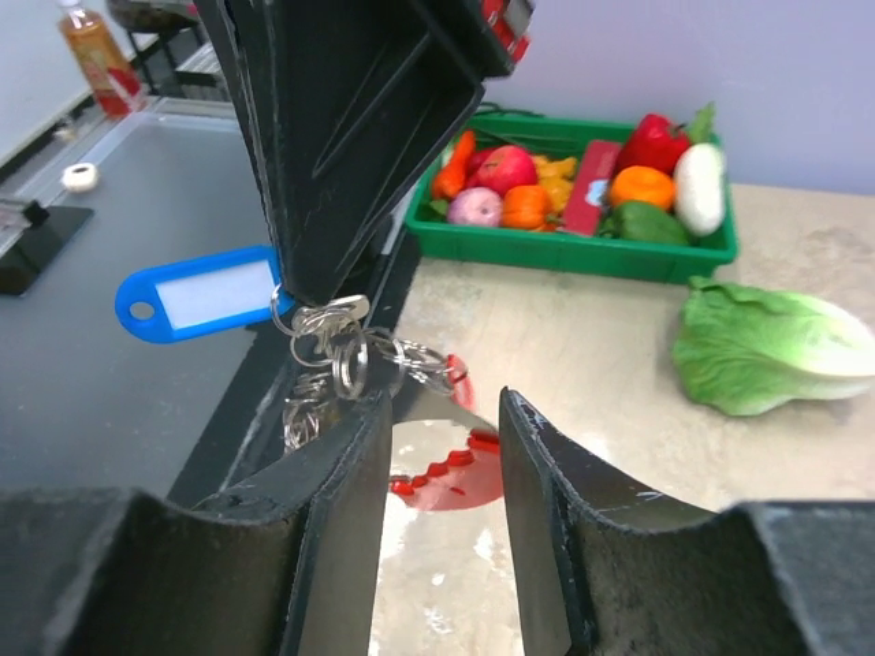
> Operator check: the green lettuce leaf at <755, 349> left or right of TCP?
right
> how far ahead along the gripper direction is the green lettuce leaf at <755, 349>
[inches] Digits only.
8.5
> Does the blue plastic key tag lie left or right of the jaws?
left
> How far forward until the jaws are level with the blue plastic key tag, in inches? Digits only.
0.7
